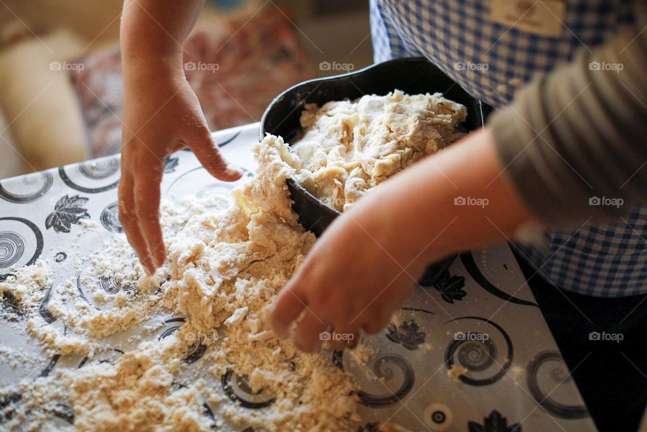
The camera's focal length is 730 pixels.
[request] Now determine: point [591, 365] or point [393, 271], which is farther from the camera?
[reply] Of point [591, 365] and point [393, 271], the one farther from the camera is point [591, 365].
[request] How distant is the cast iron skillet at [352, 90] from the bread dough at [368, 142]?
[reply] The cast iron skillet at [352, 90] lies at a distance from the bread dough at [368, 142] of about 9.8 cm.
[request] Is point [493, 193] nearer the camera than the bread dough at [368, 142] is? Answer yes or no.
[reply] yes
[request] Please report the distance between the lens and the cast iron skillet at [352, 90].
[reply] The depth of the cast iron skillet at [352, 90] is 80.1 cm.
